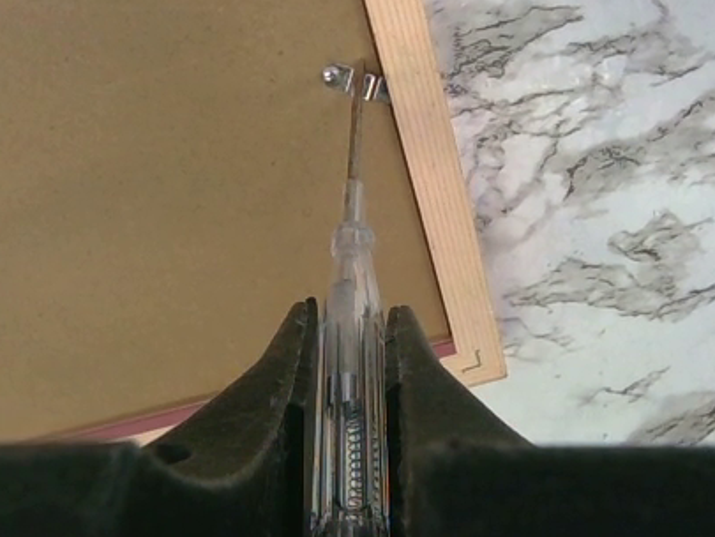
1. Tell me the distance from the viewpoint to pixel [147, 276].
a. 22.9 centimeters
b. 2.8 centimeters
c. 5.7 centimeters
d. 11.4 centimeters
a.
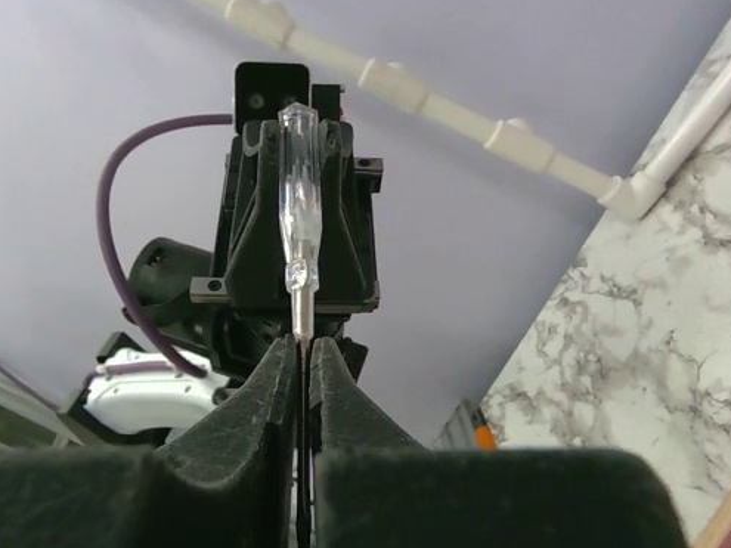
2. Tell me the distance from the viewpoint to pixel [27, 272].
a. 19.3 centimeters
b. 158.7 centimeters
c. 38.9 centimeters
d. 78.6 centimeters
d.
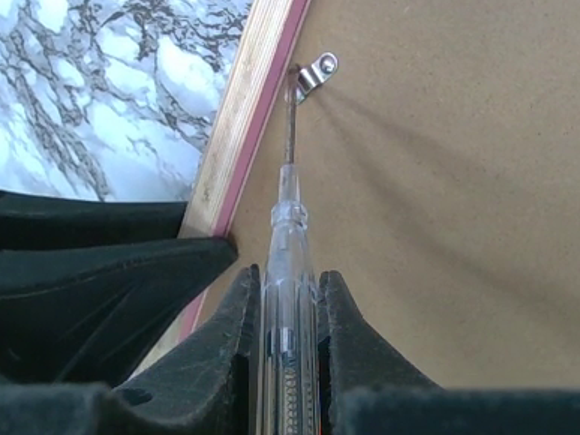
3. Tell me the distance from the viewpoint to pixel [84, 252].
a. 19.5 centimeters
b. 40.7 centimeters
a.
